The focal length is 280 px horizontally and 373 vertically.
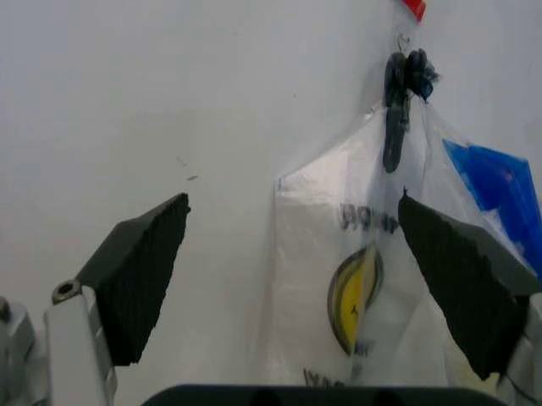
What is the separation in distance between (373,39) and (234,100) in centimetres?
19.3

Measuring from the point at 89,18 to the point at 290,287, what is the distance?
1.022ft

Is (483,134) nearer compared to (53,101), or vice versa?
(53,101)

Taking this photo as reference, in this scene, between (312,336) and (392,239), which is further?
(392,239)

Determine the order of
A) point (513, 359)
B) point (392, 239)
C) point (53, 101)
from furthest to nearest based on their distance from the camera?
point (392, 239) → point (53, 101) → point (513, 359)

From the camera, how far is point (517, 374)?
0.070 metres

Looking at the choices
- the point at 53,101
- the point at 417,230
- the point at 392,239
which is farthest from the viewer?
the point at 392,239

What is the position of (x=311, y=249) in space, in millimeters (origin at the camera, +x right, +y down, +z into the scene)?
(52, 42, 349)

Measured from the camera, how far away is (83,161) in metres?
0.294

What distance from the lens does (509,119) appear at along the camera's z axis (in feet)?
1.520

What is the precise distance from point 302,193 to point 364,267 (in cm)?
10.3

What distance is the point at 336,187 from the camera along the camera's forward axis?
34.6cm

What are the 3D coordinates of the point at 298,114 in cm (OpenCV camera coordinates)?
(3.7, -8.8, 35.3)

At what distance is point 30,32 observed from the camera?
25.7 centimetres

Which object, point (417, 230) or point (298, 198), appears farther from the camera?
point (298, 198)

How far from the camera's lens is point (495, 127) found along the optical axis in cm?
45.9

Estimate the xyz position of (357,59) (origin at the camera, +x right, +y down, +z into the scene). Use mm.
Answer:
(115, -144, 358)

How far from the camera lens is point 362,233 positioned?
341mm

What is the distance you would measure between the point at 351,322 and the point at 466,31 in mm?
356

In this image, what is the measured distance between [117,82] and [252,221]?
19.6 centimetres

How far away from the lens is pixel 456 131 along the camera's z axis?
43.6 centimetres

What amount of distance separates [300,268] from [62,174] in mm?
282

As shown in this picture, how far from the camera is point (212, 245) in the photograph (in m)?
0.361
